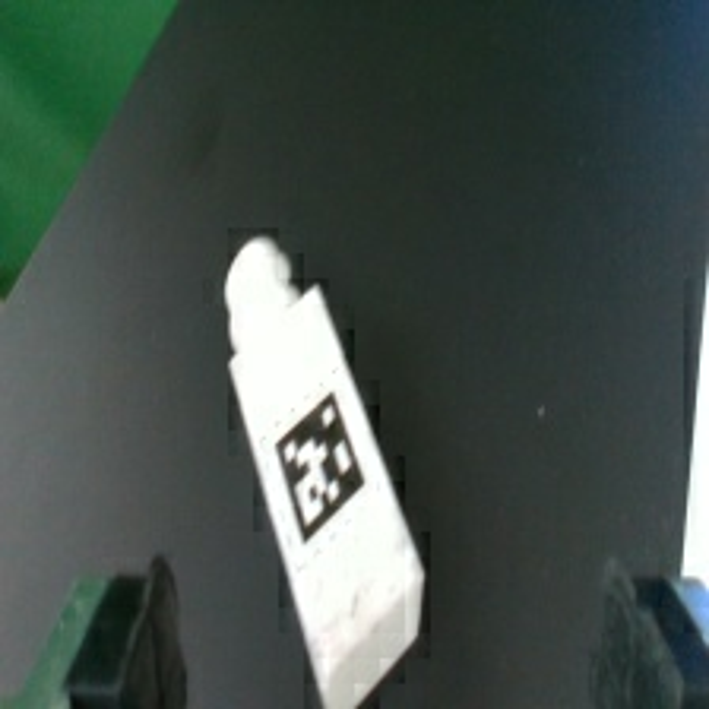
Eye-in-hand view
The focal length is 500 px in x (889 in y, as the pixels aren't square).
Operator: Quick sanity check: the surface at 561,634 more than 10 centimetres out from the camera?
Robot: Yes.
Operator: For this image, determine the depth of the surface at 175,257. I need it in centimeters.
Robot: Roughly 21.0 centimetres.
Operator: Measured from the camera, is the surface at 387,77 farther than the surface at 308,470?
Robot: Yes.
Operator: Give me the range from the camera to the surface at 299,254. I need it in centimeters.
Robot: Roughly 20.7 centimetres.
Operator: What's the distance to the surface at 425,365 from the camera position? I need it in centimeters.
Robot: Roughly 18.8 centimetres.
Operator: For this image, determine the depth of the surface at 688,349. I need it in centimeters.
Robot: Roughly 18.5 centimetres.
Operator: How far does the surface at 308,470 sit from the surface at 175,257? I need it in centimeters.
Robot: Roughly 10.1 centimetres.
